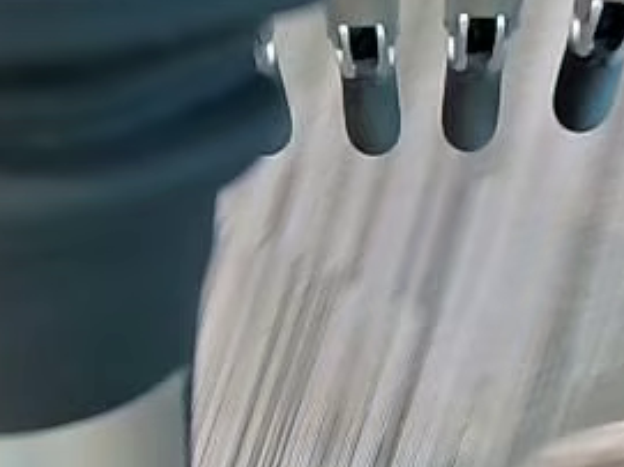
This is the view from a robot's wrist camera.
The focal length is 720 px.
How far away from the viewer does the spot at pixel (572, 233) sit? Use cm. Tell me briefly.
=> 60.1 cm from the camera.
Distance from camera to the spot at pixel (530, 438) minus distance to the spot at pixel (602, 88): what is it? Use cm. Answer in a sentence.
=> My estimate is 37.8 cm.
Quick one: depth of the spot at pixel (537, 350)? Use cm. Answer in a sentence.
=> It's 58.1 cm away.
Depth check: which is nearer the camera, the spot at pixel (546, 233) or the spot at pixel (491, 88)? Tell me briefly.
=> Closer: the spot at pixel (491, 88)
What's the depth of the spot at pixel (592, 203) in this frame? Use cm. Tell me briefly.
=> About 60.2 cm.
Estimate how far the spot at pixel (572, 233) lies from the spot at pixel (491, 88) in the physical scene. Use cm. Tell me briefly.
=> About 44.6 cm.
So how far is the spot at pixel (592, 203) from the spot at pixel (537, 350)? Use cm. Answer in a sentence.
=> The distance is about 13.1 cm.
